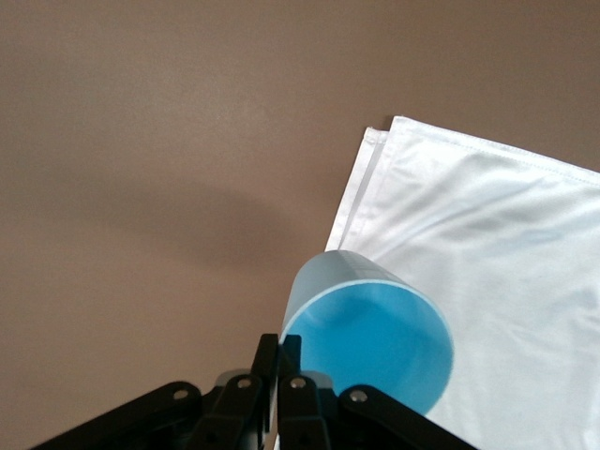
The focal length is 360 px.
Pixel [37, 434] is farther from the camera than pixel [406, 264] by 2 in.
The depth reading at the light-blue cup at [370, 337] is 9 in.
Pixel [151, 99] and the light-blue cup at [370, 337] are 10 in apart.
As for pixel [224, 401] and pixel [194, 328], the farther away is pixel [194, 328].
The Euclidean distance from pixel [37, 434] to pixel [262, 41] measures 18 in.
